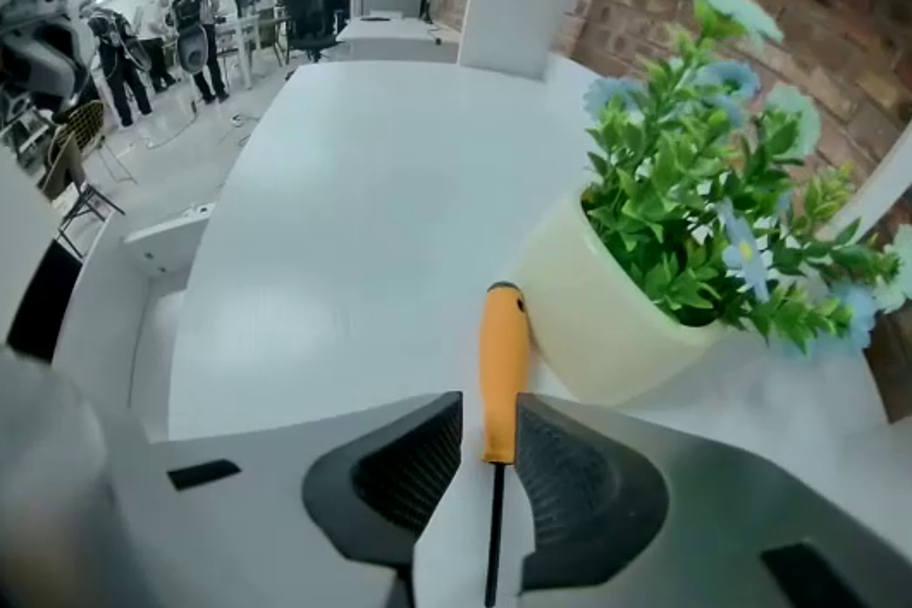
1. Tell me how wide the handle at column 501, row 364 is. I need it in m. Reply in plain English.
The real-world width of the handle at column 501, row 364 is close to 0.025 meters.
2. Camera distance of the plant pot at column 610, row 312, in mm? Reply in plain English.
In this image, the depth of the plant pot at column 610, row 312 is roughly 105 millimeters.
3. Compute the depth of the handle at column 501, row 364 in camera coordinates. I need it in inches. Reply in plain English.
In this image, the depth of the handle at column 501, row 364 is roughly 5.1 inches.
